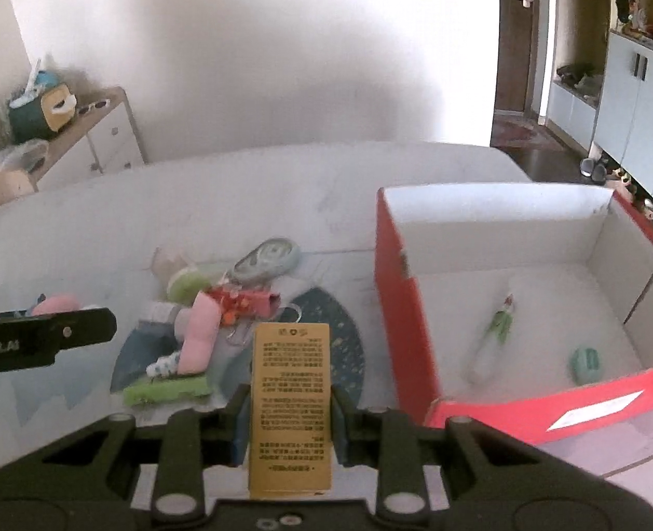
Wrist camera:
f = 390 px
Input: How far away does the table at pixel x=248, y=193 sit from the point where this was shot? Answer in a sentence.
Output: The table at pixel x=248, y=193 sits 0.500 metres from the camera.
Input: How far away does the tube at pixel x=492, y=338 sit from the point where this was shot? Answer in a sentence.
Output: The tube at pixel x=492, y=338 sits 0.301 metres from the camera.
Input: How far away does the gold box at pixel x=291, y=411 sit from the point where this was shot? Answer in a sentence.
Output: The gold box at pixel x=291, y=411 sits 0.119 metres from the camera.
